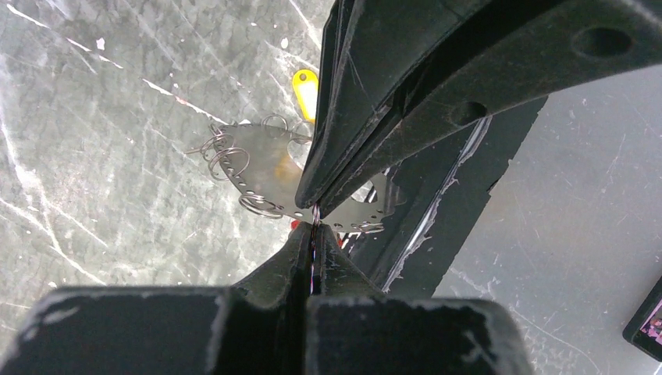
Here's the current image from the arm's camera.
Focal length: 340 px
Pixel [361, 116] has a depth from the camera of 9.5 cm.
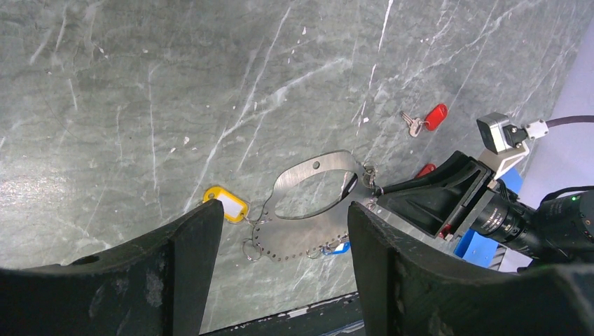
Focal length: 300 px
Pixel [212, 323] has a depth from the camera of 32.7 cm.
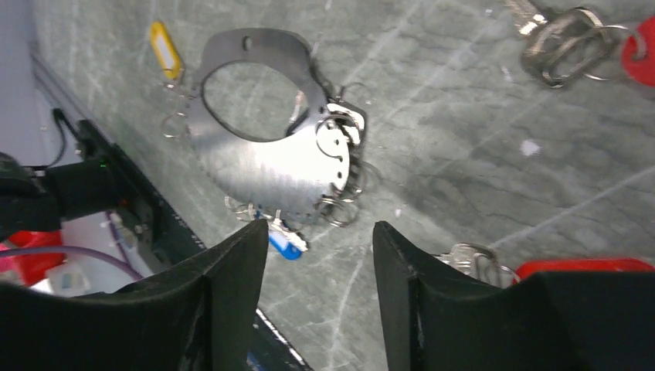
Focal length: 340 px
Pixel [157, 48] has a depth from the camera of 27.7 cm.
